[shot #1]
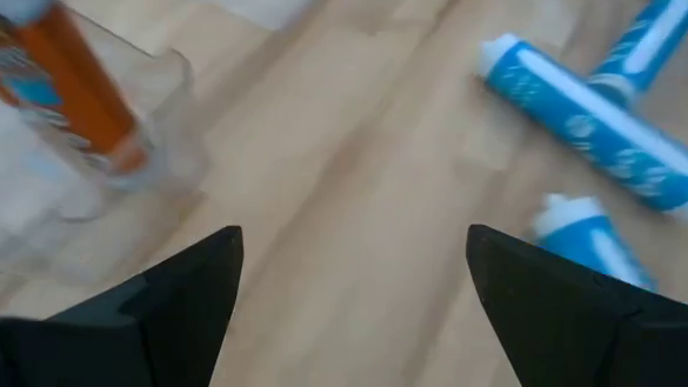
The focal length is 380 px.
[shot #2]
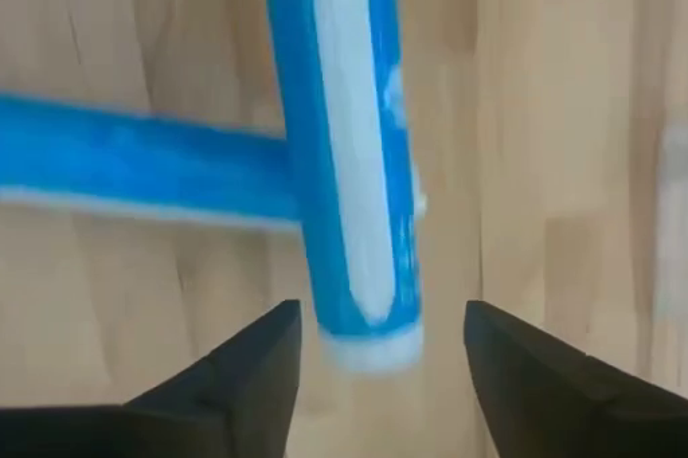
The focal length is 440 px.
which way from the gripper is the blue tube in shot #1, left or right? Right
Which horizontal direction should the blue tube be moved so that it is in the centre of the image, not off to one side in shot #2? Right
